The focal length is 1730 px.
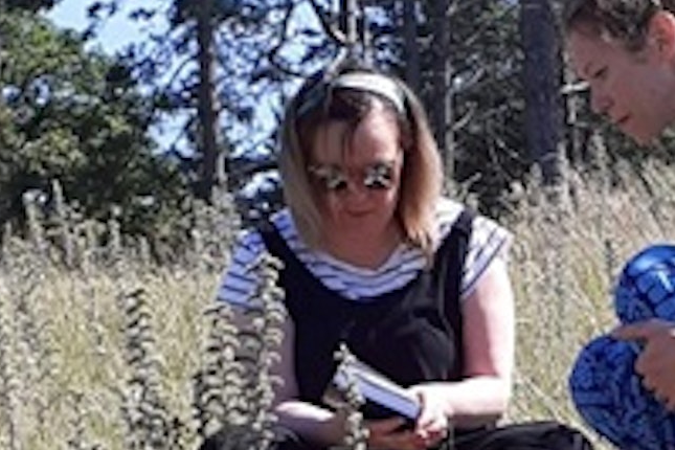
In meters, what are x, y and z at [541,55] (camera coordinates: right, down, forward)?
(1.76, -1.46, 14.80)

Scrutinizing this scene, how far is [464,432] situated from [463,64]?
78.3 feet

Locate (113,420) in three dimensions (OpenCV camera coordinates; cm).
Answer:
(-55, 48, 438)

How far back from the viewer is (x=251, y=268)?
10.7 feet

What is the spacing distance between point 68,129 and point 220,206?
901 inches

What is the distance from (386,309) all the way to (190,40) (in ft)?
80.3

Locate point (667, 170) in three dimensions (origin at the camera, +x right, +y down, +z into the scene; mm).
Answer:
(2136, -354, 11099)

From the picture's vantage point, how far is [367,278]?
11.5 feet

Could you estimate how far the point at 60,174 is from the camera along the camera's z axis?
28.8 metres

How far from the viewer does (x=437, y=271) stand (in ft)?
11.5

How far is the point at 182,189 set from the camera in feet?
96.5

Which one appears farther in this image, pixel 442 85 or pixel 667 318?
pixel 442 85

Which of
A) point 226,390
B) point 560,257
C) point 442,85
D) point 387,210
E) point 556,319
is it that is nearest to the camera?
point 226,390

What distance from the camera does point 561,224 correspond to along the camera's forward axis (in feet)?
25.5

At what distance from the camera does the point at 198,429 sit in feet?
11.0

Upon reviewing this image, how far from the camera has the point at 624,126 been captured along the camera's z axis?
305cm

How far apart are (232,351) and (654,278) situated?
71 centimetres

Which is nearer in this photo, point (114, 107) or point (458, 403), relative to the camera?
point (458, 403)

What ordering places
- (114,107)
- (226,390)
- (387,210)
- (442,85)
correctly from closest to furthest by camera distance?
(226,390), (387,210), (442,85), (114,107)

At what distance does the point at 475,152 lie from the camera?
27871 mm

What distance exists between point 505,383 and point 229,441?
0.73 m

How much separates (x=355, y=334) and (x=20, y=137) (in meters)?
25.4

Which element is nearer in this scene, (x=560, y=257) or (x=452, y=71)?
(x=560, y=257)
